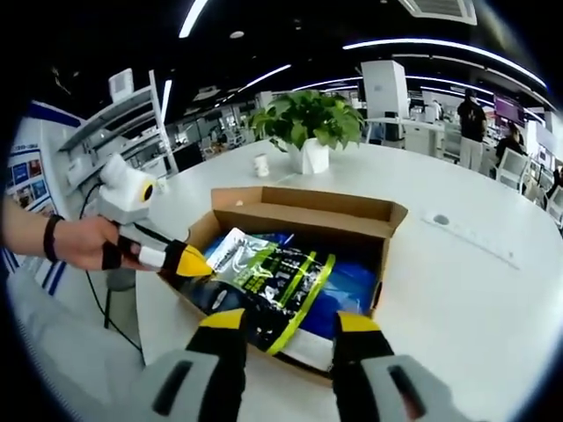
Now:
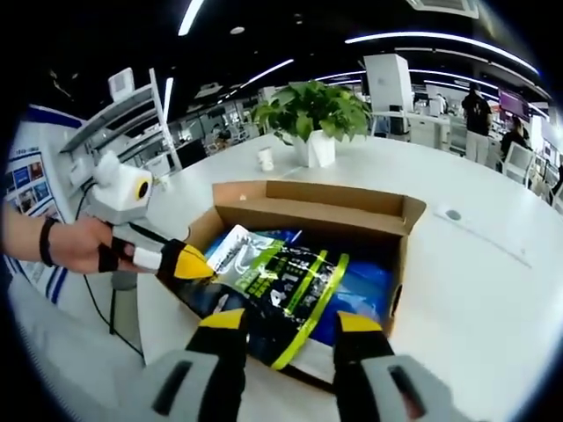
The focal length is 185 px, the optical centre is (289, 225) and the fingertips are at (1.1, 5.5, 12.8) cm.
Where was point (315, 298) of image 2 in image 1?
[305, 293]
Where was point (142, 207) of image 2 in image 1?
[146, 208]
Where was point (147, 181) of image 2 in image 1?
[152, 184]
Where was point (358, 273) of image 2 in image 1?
[345, 273]
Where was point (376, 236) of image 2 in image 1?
[361, 239]
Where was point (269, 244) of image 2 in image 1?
[264, 246]
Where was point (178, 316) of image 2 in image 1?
[177, 310]
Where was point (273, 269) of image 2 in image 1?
[267, 268]
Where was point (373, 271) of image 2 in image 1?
[358, 270]
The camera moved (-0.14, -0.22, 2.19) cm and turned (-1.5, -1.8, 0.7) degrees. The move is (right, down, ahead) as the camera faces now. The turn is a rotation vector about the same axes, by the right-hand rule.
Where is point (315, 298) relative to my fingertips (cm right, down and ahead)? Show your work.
In image 1: (305, 293)
Lens distortion: too large to triangulate
Depth ~ 14.6 cm
Right of the camera ~ 2.2 cm
Down from the camera ~ 6.2 cm
Offset = (right, down, depth) - fingertips = (2.2, 6.2, 14.6) - (1.1, 5.5, 12.8) = (1.1, 0.7, 1.8) cm
If I closed now, would that point be between the fingertips? no
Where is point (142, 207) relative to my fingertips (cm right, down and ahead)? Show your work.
In image 1: (146, 208)
Lens distortion: too large to triangulate
Depth ~ 18.1 cm
Right of the camera ~ -18.8 cm
Down from the camera ~ -2.3 cm
Offset = (right, down, depth) - fingertips = (-18.8, -2.3, 18.1) - (1.1, 5.5, 12.8) = (-19.9, -7.8, 5.3) cm
If I closed now, would that point be between the fingertips? no
